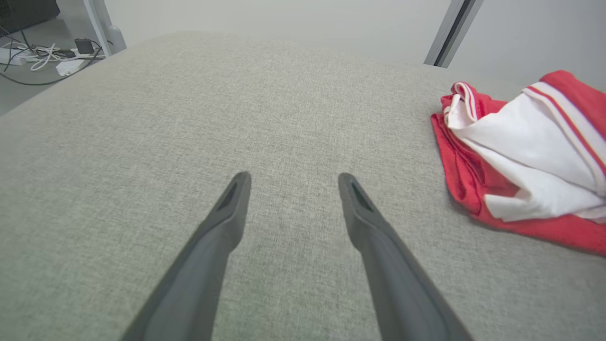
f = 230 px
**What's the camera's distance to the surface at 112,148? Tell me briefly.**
Roughly 172 millimeters from the viewpoint.

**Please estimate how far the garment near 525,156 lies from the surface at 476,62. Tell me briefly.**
They're about 631 millimeters apart.

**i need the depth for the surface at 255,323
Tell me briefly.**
Around 108 millimeters.

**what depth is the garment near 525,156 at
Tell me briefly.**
That's 162 millimeters.

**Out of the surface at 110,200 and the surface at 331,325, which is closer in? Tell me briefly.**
The surface at 331,325 is nearer the lens.

